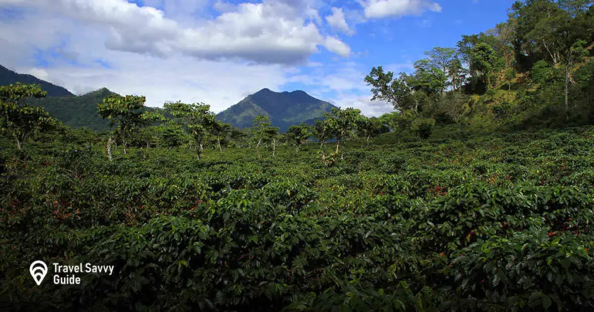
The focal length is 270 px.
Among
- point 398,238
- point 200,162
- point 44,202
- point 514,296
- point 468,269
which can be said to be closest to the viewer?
point 514,296

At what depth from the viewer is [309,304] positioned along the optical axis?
10.4ft

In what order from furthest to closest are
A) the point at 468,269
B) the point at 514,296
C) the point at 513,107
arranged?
the point at 513,107 → the point at 468,269 → the point at 514,296

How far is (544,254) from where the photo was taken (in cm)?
311

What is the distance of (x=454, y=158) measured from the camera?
21125 mm

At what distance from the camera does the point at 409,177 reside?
10703 millimetres

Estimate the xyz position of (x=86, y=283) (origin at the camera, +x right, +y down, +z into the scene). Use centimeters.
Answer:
(-272, 165, 351)

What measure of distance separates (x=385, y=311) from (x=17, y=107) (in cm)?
3180

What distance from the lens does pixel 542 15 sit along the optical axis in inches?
2108

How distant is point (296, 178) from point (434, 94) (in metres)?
67.9

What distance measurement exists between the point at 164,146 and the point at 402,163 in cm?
6626

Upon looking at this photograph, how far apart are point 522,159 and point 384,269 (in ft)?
51.6

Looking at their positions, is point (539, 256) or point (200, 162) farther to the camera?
point (200, 162)

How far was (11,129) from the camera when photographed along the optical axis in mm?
24250

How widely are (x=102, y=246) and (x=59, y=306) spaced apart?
2.83 ft

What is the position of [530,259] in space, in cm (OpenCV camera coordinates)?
(270, 120, 314)

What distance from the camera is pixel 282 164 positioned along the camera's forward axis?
80.0 feet

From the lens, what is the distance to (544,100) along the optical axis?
1671 inches

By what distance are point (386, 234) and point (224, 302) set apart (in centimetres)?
297

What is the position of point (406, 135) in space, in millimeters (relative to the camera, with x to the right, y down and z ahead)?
(23034, -4338, 57156)

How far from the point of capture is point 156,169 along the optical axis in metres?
15.9

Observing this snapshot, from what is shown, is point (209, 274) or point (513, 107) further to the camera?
point (513, 107)

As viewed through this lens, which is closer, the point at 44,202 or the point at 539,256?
the point at 539,256
